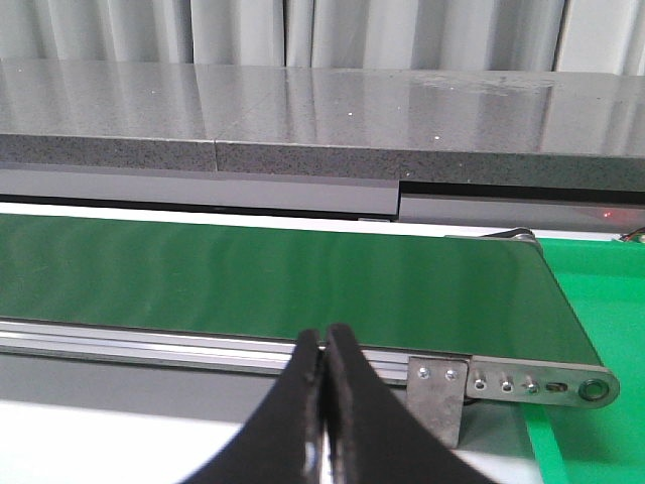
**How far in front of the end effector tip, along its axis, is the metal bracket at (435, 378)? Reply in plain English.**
Around 14.8 centimeters forward.

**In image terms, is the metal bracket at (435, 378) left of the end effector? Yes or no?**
no

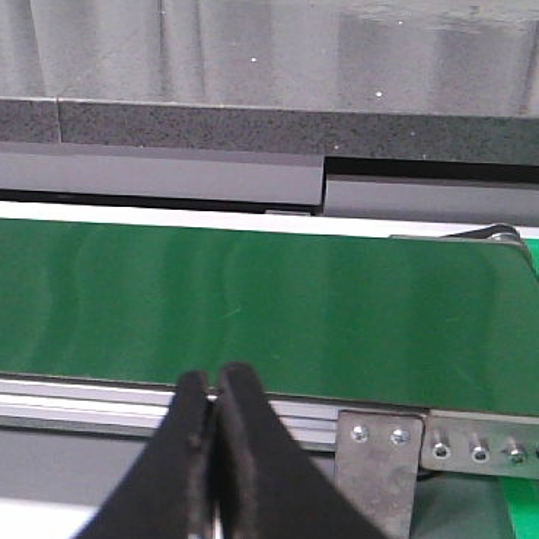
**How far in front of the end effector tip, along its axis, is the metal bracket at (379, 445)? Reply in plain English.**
Around 14.8 centimeters forward.

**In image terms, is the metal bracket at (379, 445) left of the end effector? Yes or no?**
no

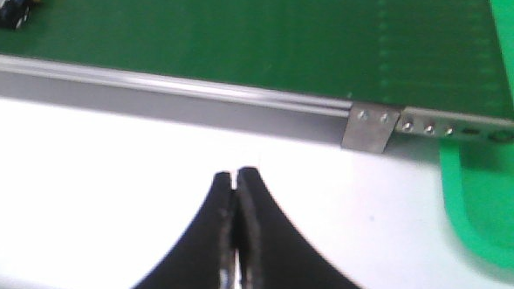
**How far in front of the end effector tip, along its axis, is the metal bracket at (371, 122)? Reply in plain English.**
Around 19.4 centimeters forward.

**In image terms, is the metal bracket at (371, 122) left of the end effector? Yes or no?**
no

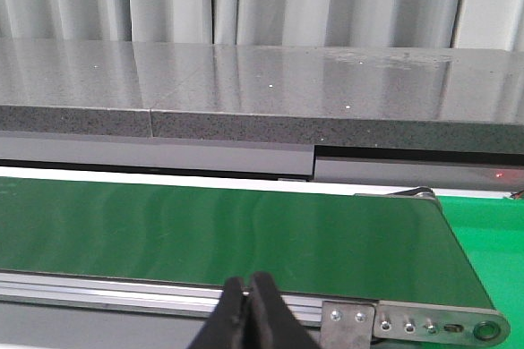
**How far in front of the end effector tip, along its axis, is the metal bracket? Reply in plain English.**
Around 14.8 centimeters forward.

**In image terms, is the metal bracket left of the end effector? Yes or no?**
no

